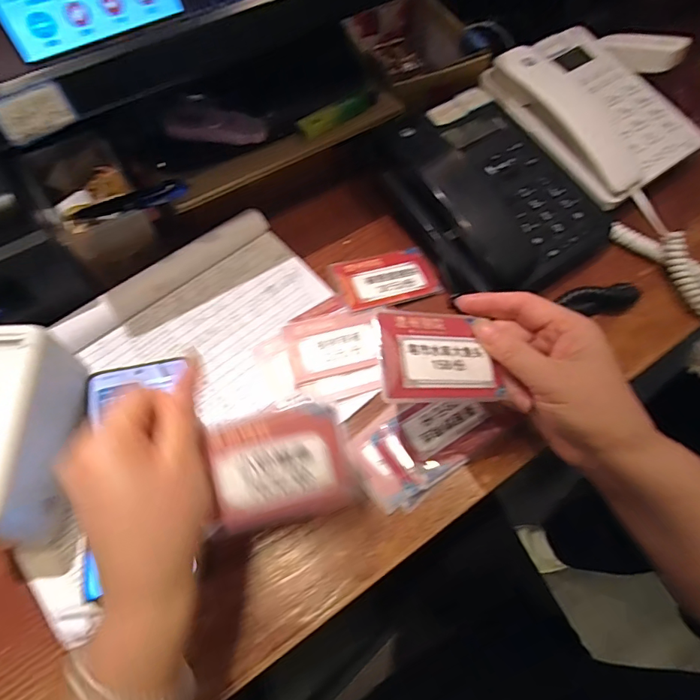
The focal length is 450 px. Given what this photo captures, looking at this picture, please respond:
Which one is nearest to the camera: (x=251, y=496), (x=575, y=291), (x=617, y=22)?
(x=251, y=496)

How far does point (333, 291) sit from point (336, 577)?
228 millimetres

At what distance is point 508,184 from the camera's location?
425mm

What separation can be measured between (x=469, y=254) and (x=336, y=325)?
5.07 inches

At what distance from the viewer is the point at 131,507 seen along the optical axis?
0.714 ft

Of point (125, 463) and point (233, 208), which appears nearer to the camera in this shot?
point (125, 463)

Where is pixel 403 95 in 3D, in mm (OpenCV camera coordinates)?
(53, -249, 442)

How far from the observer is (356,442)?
0.346 metres

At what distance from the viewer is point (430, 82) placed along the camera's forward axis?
0.460m

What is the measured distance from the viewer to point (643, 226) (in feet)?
1.384

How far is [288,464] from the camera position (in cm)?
25.9

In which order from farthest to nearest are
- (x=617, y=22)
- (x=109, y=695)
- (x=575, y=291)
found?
1. (x=617, y=22)
2. (x=575, y=291)
3. (x=109, y=695)

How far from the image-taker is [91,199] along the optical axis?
0.420 m

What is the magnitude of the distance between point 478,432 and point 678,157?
14.40 inches

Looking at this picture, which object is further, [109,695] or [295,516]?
[295,516]

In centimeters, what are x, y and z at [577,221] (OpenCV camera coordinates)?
(20.9, -11.7, 41.4)

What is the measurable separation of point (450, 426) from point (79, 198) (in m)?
0.390

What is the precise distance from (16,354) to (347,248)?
27.5cm

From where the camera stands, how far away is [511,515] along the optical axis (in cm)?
101.9

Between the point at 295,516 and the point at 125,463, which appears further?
the point at 295,516

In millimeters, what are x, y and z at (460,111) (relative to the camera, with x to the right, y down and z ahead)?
(109, -237, 450)

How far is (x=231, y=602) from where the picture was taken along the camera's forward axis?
30.6cm

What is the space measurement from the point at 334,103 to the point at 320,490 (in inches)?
13.41
